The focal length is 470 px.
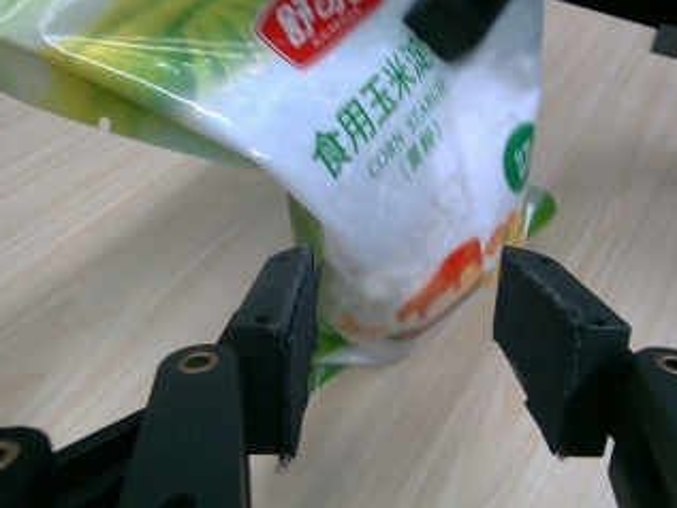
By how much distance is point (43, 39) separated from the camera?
0.096 m

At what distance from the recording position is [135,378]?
0.198 metres

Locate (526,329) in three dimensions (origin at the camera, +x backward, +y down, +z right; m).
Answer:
(-0.088, 0.015, 0.037)

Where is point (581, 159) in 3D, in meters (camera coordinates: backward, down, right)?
(-0.269, -0.057, 0.146)

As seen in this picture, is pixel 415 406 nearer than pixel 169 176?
Yes

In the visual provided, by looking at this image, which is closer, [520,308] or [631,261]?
[520,308]

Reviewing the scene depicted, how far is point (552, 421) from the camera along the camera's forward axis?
0.254 ft

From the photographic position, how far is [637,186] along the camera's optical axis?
25.3 centimetres

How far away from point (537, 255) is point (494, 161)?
0.220ft

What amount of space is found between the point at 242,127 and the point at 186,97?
0.013 m

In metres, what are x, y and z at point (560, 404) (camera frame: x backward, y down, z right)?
(-0.075, 0.025, 0.037)

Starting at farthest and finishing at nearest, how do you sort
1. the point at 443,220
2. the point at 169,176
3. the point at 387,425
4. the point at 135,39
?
1. the point at 169,176
2. the point at 387,425
3. the point at 443,220
4. the point at 135,39

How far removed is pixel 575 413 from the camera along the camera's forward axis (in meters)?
0.073

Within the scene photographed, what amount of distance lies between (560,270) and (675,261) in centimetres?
18.4

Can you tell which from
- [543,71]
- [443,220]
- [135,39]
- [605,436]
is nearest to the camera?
[605,436]

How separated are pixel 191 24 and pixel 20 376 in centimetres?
17.2

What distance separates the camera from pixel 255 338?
0.240ft

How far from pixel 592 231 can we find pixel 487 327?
86 mm

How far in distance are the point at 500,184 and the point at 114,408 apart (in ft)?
0.566

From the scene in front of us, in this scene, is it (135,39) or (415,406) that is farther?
(415,406)

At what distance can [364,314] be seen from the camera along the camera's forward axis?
0.150 m

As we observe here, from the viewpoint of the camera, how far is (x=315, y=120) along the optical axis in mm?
119

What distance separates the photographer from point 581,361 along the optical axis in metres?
0.070
